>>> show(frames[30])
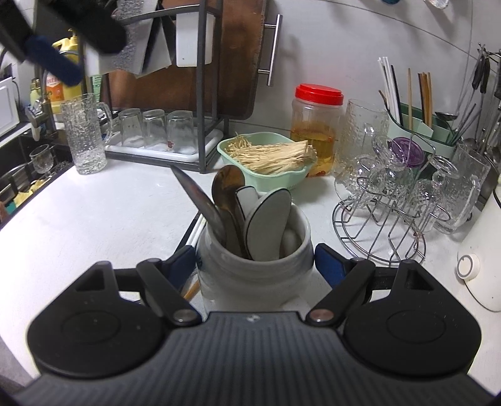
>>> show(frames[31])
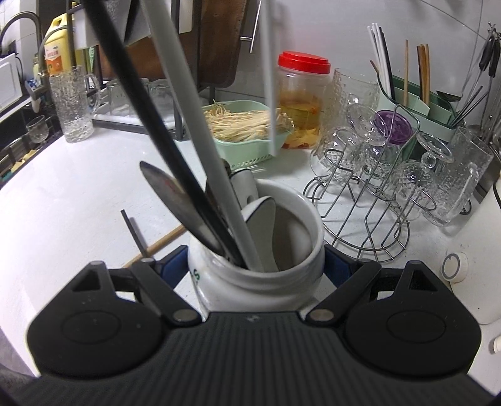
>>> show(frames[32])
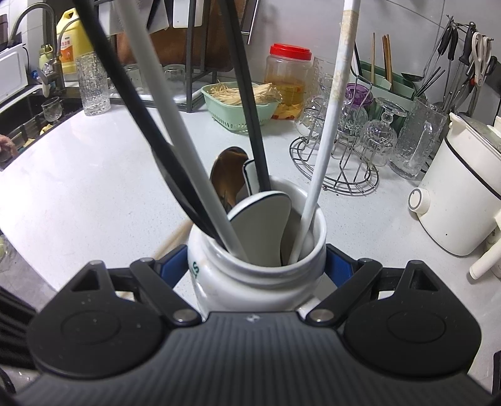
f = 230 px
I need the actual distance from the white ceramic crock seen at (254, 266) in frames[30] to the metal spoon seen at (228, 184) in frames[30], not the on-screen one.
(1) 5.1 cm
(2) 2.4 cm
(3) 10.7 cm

1

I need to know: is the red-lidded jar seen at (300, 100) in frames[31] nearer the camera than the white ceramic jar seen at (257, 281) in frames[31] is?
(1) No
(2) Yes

1

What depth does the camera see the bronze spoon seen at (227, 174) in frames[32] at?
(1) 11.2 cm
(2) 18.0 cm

1

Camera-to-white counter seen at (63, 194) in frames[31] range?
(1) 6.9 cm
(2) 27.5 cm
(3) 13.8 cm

2

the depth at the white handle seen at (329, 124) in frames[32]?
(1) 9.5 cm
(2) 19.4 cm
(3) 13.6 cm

1

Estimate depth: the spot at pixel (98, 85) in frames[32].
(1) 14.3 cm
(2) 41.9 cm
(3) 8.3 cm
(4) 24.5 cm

2

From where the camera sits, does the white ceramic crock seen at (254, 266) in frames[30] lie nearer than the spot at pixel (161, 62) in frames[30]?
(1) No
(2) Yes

2

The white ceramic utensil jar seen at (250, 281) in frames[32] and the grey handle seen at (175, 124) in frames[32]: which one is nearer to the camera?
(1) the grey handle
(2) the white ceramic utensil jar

1

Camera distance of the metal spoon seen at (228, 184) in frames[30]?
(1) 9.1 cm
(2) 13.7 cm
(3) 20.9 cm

2

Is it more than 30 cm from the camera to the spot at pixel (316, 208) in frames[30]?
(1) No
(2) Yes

2

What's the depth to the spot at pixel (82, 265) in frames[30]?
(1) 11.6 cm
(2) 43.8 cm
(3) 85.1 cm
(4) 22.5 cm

4

